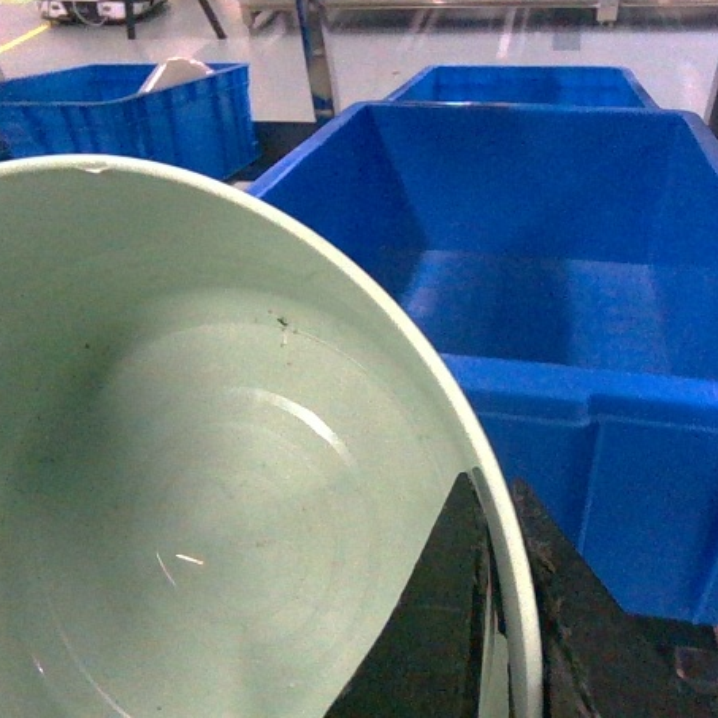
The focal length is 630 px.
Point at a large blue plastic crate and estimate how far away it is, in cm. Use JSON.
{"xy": [549, 84], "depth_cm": 102.7}
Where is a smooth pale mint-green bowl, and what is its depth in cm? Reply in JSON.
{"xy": [192, 444], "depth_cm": 11.7}
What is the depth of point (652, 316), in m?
0.630
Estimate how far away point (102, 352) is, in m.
0.114
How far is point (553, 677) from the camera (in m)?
0.067
